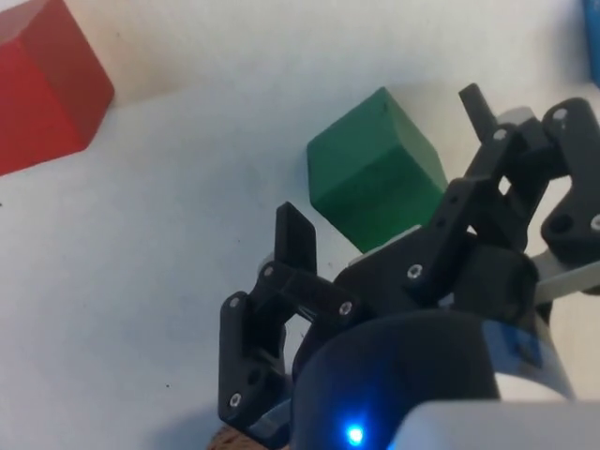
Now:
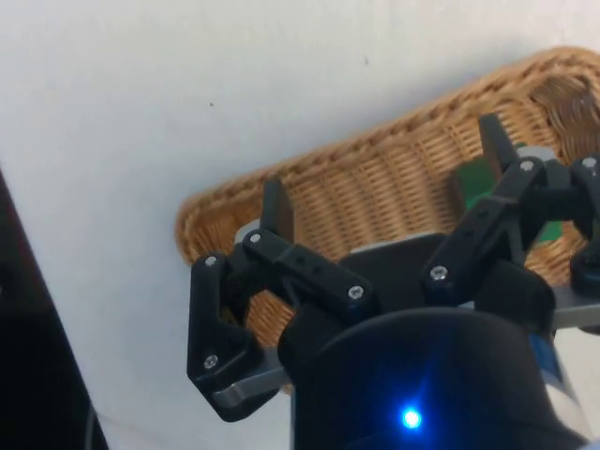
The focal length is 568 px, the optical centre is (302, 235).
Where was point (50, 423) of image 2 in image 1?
out of view
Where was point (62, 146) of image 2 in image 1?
[43, 432]
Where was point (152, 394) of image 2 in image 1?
out of view
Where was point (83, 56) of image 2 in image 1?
[35, 379]
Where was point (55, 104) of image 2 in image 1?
[24, 410]
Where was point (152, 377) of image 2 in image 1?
out of view
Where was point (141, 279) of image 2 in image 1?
out of view
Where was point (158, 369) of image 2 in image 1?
out of view
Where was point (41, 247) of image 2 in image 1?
out of view
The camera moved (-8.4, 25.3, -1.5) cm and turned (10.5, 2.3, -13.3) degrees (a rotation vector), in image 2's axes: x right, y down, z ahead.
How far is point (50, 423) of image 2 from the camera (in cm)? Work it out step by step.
Match in image 1: out of view, so can't triangulate
Depth by eye ≈ 137.8 cm
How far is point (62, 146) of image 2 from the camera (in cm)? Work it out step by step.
Match in image 1: (43, 432)
Lens distortion: small
With the camera's turn undone = (43, 432) rotated by (-10.5, -2.3, 13.3) degrees = (-61, 486)
Parallax in y = 486 − 146 = 340 px
Pixels from centre = 486 − 235 = 251 px
Depth = (focal length × move down − pixels from centre × move ahead) ÷ parallax = (568 × 25.3 − 251 × (-1.5)) ÷ 340 = (14370.4 − (-376.5)) ÷ 340 = 14746.9 ÷ 340 = 43.4 cm
